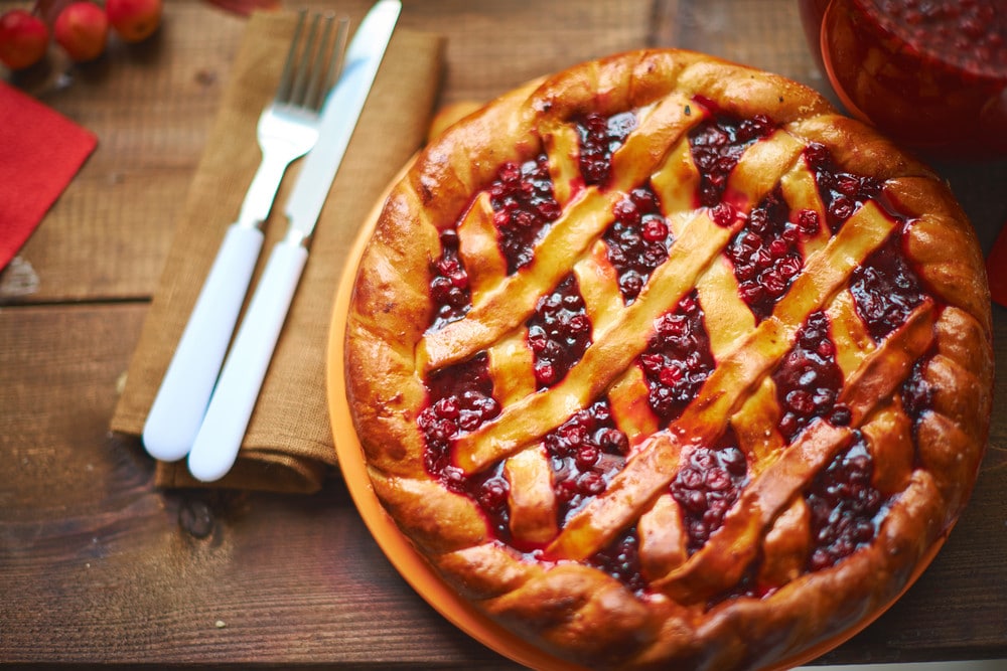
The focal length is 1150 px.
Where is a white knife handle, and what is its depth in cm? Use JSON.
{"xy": [247, 365], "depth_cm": 45.8}
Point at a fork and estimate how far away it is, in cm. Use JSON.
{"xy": [246, 234], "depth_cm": 47.3}
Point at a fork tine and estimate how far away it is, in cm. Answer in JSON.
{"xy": [317, 65], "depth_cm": 49.9}
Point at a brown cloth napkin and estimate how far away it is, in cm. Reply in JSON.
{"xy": [216, 205], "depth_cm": 49.7}
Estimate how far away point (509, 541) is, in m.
0.408
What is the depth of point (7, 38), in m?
0.508
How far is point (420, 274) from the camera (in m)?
0.430
